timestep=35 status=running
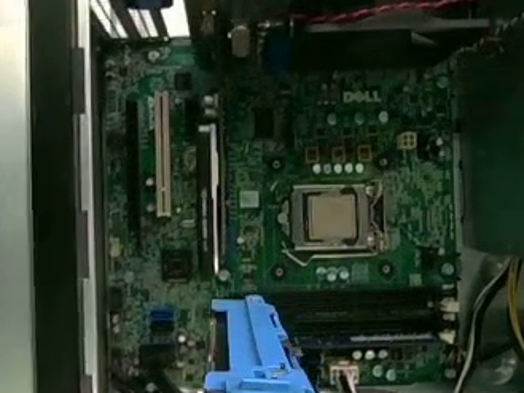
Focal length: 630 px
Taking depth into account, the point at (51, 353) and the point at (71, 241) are 52 millimeters apart.
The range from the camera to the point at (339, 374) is 421 millimeters.
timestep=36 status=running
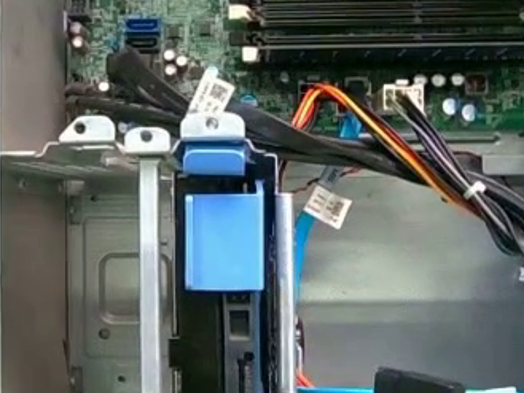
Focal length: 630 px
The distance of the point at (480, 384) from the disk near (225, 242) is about 218 millimeters.
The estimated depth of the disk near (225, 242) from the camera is 170 millimeters.
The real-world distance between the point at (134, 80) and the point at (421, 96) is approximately 129 millimeters.
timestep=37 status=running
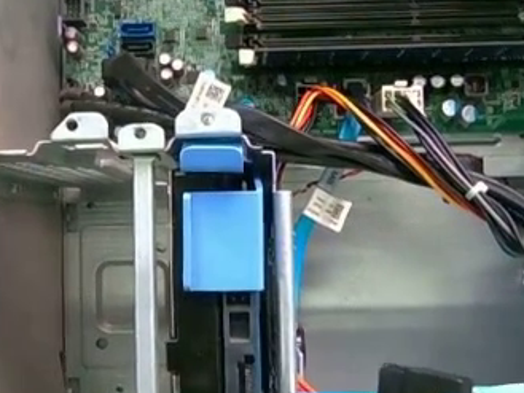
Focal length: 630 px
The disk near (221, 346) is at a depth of 169 millimeters.
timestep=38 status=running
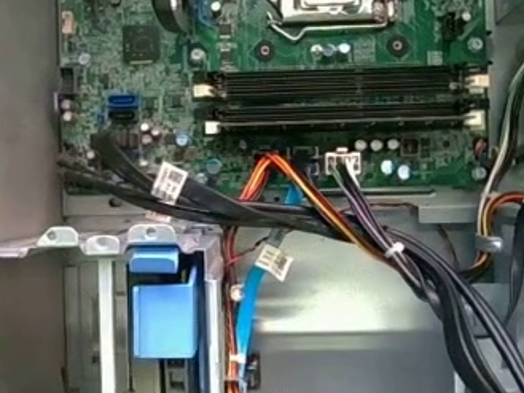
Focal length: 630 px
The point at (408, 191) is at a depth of 371 millimeters.
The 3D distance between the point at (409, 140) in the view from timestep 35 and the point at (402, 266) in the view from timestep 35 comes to 88 millimeters.
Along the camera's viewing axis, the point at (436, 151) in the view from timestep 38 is 363 millimeters out.
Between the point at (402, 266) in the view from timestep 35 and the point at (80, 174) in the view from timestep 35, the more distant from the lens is the point at (402, 266) in the view from timestep 35.
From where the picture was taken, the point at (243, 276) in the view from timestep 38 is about 345 millimeters away.
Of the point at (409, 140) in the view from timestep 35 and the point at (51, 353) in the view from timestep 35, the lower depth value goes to the point at (51, 353) in the view from timestep 35.
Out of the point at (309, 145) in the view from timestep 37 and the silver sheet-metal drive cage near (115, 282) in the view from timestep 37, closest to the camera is the point at (309, 145) in the view from timestep 37.
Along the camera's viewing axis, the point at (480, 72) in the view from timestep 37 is 311 millimeters out.
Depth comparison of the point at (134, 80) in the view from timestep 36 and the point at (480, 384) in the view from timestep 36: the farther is the point at (480, 384) in the view from timestep 36.
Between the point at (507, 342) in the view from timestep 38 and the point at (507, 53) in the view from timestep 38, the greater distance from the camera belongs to the point at (507, 53) in the view from timestep 38.
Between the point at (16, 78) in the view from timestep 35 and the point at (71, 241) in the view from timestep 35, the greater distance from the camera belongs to the point at (16, 78) in the view from timestep 35.
